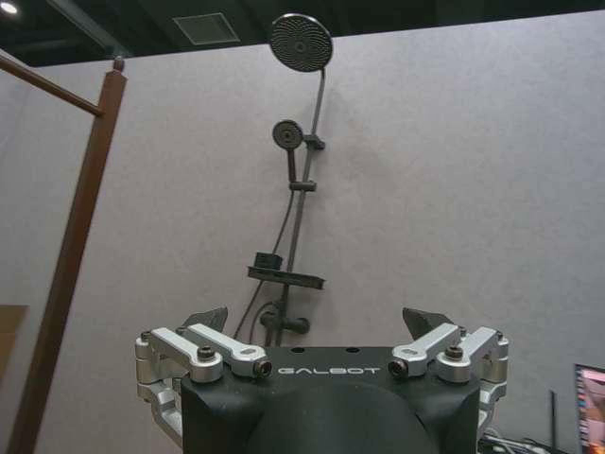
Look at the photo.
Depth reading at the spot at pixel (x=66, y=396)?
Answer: Approx. 5.5 ft.
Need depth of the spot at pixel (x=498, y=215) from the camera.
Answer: Approx. 4.2 ft.
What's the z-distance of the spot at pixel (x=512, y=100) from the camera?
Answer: Approx. 4.4 ft.
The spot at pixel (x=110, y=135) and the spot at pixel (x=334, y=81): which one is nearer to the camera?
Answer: The spot at pixel (x=110, y=135).
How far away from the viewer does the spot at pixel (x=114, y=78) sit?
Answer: Approx. 2.8 ft.
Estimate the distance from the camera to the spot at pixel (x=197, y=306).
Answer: Approx. 5.1 ft.
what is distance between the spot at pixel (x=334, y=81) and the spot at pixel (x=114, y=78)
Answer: Approx. 3.2 ft.
